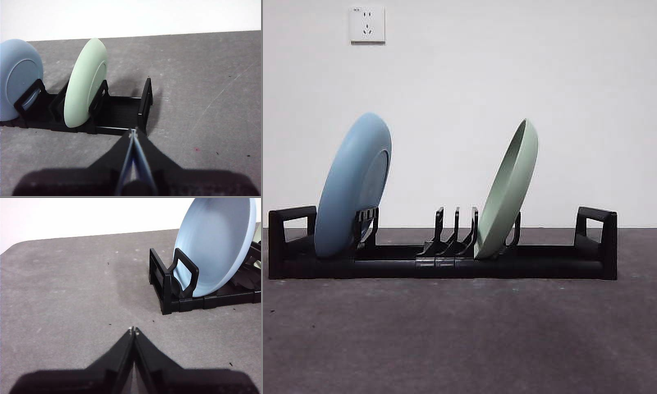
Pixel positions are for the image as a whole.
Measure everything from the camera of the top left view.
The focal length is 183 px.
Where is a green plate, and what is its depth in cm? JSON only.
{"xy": [85, 83], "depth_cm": 32.0}
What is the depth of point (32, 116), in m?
0.48
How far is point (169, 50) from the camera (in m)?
0.66
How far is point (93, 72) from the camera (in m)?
0.34
